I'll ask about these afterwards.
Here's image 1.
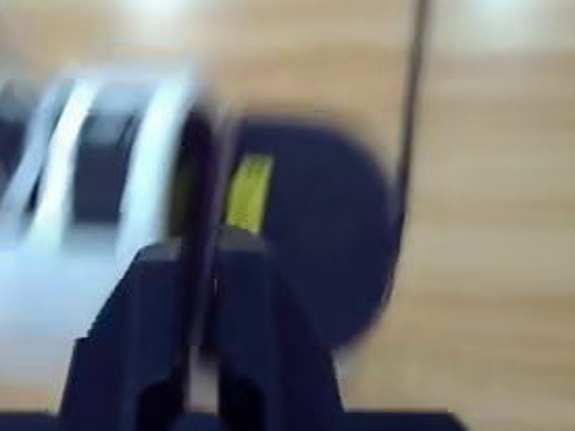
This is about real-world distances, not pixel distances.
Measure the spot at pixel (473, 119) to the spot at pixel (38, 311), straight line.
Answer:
~326 mm
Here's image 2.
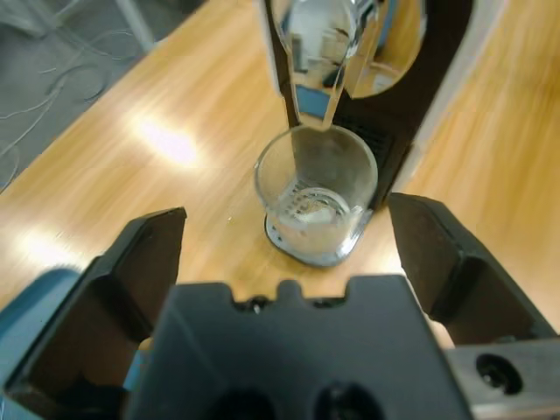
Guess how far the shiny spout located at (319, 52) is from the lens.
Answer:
~98 mm
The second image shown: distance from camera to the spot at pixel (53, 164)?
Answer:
~323 mm
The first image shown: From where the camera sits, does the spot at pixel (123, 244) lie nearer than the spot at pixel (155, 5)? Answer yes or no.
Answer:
yes
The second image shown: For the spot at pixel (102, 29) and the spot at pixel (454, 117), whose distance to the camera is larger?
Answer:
the spot at pixel (102, 29)
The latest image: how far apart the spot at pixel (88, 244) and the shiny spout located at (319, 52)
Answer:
~295 mm
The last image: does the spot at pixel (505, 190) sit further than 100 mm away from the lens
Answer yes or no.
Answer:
yes
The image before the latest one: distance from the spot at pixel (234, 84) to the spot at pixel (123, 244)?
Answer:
~300 mm
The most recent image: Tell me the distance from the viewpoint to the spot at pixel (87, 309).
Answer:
~66 mm
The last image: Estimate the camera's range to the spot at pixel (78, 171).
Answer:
~314 mm
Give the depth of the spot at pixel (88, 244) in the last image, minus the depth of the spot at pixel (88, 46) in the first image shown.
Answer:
-219 mm
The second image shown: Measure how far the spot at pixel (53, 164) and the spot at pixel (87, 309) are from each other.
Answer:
~367 mm
